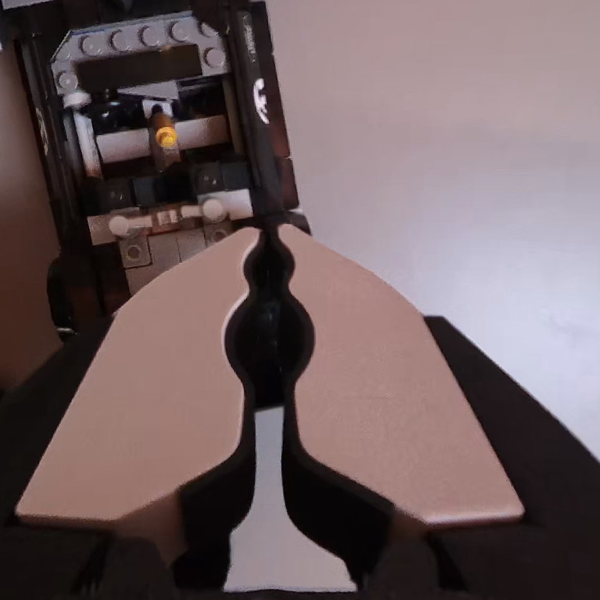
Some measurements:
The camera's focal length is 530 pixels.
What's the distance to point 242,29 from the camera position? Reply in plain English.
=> Point 242,29 appears at a camera distance of 13.8 cm.
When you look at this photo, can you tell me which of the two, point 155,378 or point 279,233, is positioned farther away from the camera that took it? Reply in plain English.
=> Of the pair point 155,378 and point 279,233, the one farther out is point 279,233.
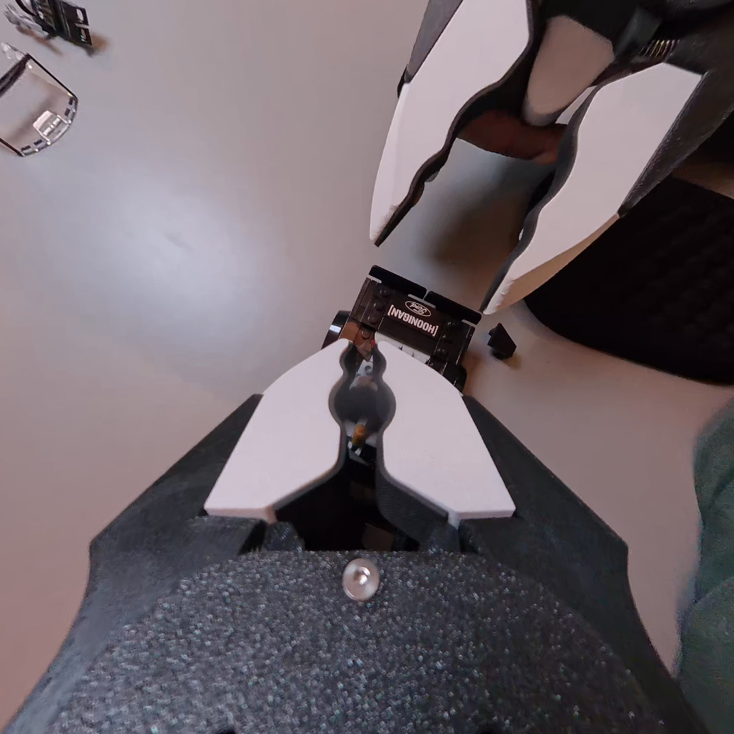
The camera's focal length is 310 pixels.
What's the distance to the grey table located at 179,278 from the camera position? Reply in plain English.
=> The grey table located at 179,278 appears at a camera distance of 17.8 cm.
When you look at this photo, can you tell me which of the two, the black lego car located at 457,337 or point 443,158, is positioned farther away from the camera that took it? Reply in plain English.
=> Of the pair the black lego car located at 457,337 and point 443,158, the one farther out is the black lego car located at 457,337.
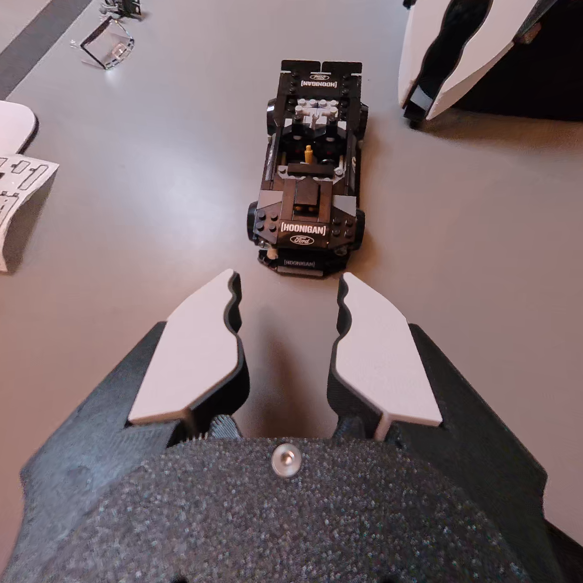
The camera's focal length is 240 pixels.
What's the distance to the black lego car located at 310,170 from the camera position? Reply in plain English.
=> The black lego car located at 310,170 appears at a camera distance of 16.9 cm.
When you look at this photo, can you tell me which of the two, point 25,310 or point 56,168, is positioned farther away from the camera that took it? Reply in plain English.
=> Of the pair point 25,310 and point 56,168, the one farther out is point 56,168.
